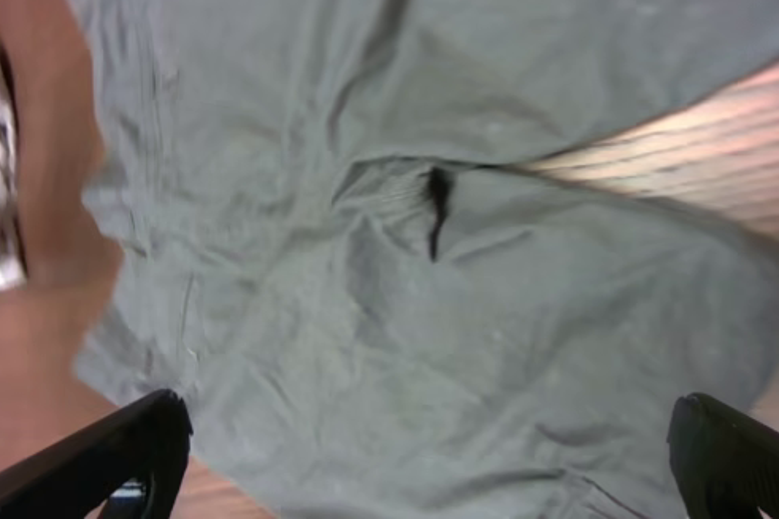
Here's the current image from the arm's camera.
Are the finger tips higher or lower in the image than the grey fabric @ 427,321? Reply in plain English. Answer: In the image, the finger tips appear lower than the grey fabric @ 427,321.
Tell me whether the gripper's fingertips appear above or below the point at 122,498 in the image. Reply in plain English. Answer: The gripper's fingertips appear above the point at 122,498 in the image.
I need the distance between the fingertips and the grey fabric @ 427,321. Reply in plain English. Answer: roughly 23 centimetres
